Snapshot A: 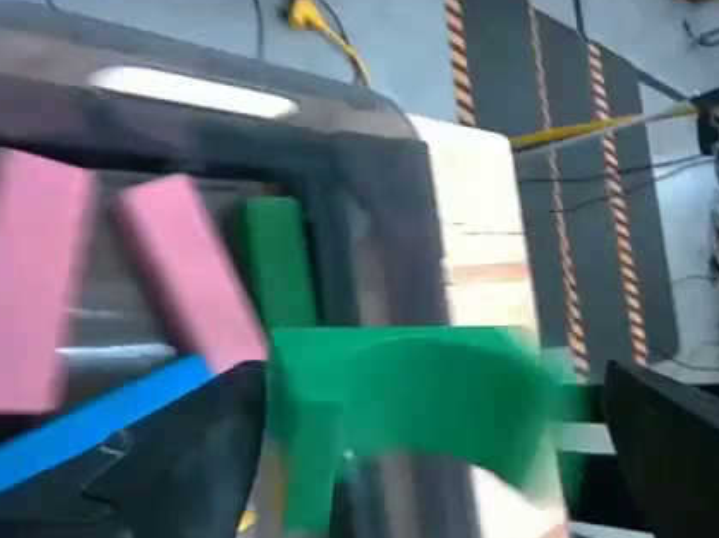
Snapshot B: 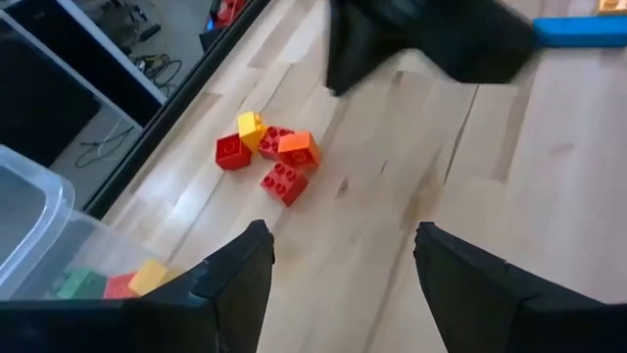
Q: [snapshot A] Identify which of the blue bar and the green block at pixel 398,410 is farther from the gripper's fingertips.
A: blue bar
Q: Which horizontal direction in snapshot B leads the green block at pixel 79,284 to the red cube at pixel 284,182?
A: right
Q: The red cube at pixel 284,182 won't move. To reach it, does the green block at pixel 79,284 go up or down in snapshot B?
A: up
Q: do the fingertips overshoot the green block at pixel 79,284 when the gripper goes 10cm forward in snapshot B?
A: Yes.
